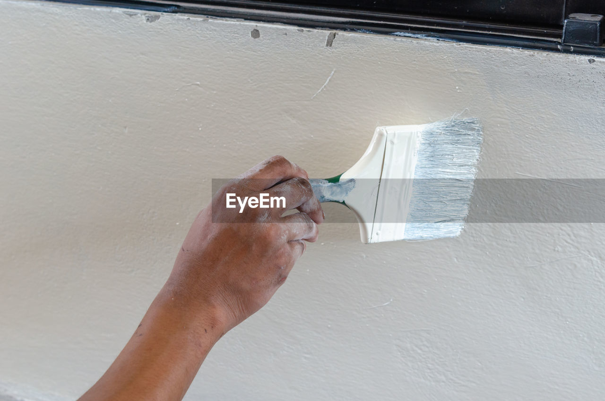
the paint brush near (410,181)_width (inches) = 3.9
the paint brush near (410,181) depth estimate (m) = 0.545
